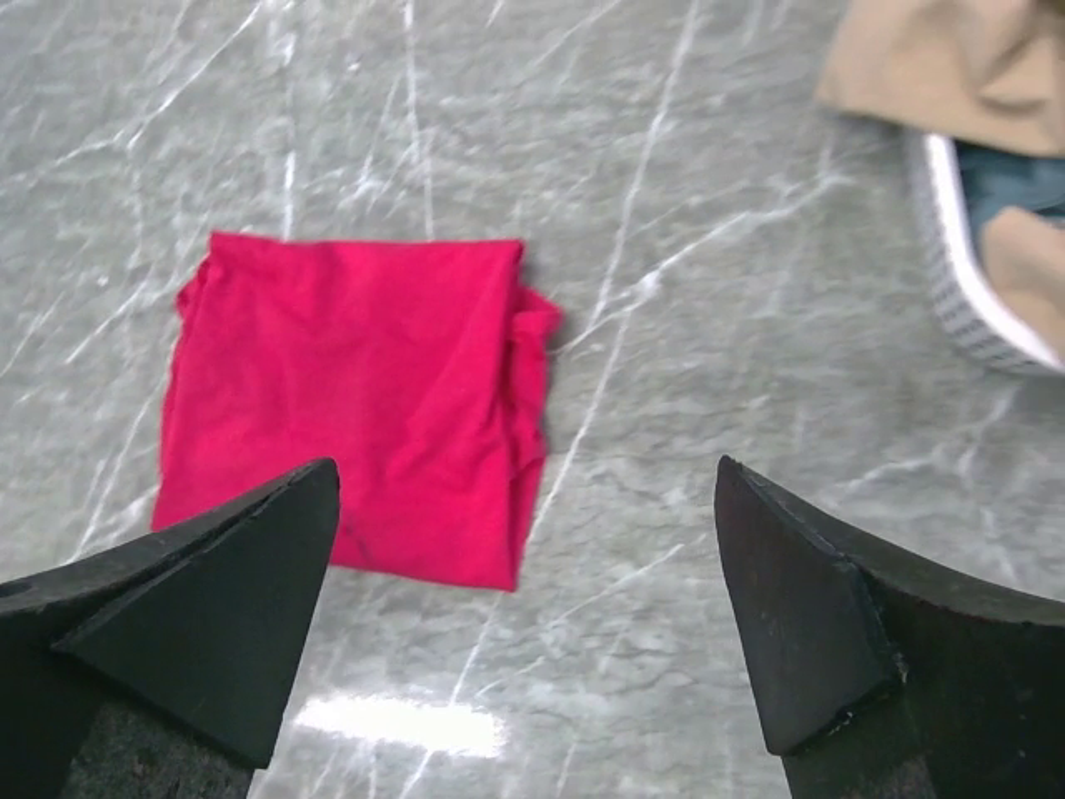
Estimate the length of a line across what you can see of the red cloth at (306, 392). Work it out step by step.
Actual size ≈ 24.2 cm
Edges: (172, 378), (539, 419)
Size in pixels = √((539 − 172)² + (419 − 378)²) = 369 px
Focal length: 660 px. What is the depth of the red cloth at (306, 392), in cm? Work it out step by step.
Depth = focal length × actual size ÷ size in pixels = 660 × 24.2 ÷ 369 = 43.3 cm
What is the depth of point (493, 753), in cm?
37.9
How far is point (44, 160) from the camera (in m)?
0.527
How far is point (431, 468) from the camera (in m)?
0.400
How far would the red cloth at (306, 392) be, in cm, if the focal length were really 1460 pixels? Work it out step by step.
Depth = focal length × actual size ÷ size in pixels = 1460 × 24.2 ÷ 369 = 95.8 cm
